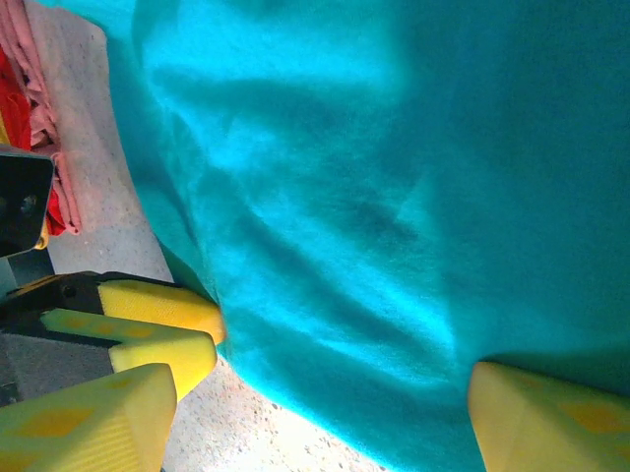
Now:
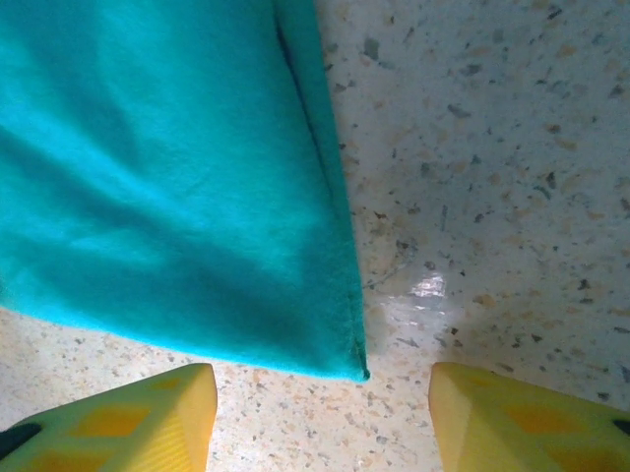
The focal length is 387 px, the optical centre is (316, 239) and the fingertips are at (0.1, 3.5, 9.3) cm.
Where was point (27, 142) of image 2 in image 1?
[281, 235]
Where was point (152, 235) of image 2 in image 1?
[415, 357]
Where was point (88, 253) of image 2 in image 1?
[333, 354]
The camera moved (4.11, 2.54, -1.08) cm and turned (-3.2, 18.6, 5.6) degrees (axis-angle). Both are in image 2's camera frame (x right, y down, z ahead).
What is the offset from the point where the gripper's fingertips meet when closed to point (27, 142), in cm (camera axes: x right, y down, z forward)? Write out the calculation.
In image 1: (281, 235)
Lens distortion: small
Without the rotation = (281, 235) rotated by (3.2, -18.6, -5.6) degrees = (144, 222)
Parallax in x = 144 - 27 = 117 px
Pixels from centre = 144 - 316 = -172 px
Depth = (focal length · move right - pixels from centre · move ahead) / parallax = (387 · 4.11 - (-172) · (-1.08)) / 117 = (1590.57 - 185.76) / 117 = 1404.81 / 117 = 12.0 cm
Right of the camera ≈ -9.1 cm
Down from the camera ≈ -3.1 cm
From the fingertips = (right, down, depth) - fingertips = (-9.1, -3.1, 12.0) - (0.1, 3.5, 9.3) = (-9.2, -6.6, 2.7) cm
Is that point where the fingertips would close? no
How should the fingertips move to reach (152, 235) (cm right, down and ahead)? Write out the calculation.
In image 1: (415, 357)
Lens distortion: small
Without the rotation = (415, 357) rotated by (3.2, -18.6, -5.6) degrees = (296, 327)
Parallax in x = 296 - 152 = 144 px
Pixels from centre = 296 - 316 = -20 px
Depth = (focal length · move right - pixels from centre · move ahead) / parallax = (387 · 4.11 - (-20) · (-1.08)) / 144 = (1590.57 - 21.6) / 144 = 1568.97 / 144 = 10.9 cm
Right of the camera = (x - centre x) · depth / focal length = (152 - 316) · 10.9 / 387 = -4.6 cm
Down from the camera = (y - centre y) · depth / focal length = (235 - 239) · 10.9 / 387 = -0.1 cm
From the fingertips = (right, down, depth) - fingertips = (-4.6, -0.1, 10.9) - (0.1, 3.5, 9.3) = (-4.7, -3.6, 1.6) cm
Is that point where the fingertips would close? no
